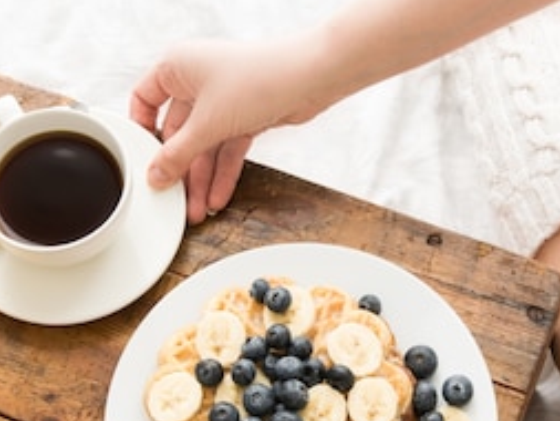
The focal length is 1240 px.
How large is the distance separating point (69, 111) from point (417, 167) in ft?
1.79

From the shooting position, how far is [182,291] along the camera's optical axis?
1.14 m

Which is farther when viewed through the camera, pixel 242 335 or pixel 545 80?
pixel 545 80

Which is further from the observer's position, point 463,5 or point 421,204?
point 421,204

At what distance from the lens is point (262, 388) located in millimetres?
1050

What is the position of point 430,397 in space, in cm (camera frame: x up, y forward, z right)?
(-16, 107, 13)

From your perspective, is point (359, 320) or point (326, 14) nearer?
point (359, 320)

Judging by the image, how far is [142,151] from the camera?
3.99ft

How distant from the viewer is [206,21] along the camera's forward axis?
5.41 feet

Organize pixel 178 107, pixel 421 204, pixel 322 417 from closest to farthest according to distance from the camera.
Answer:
pixel 322 417 → pixel 178 107 → pixel 421 204

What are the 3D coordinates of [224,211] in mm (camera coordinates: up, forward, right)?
(-1, 1213, -54)

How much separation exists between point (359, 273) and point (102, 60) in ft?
2.10

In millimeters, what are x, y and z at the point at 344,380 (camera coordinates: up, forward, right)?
(-145, 1056, 55)

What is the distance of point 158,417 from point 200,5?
74 cm

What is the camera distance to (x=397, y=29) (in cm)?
118

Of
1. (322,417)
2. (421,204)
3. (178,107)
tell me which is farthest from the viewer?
(421,204)

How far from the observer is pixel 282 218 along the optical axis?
121 centimetres

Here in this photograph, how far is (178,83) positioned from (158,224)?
144 millimetres

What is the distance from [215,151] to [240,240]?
0.30 ft

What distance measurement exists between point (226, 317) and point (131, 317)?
0.39 feet

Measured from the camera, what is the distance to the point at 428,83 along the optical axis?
1.58 metres

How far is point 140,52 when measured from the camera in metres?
1.64

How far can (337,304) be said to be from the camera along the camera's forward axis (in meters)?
1.11
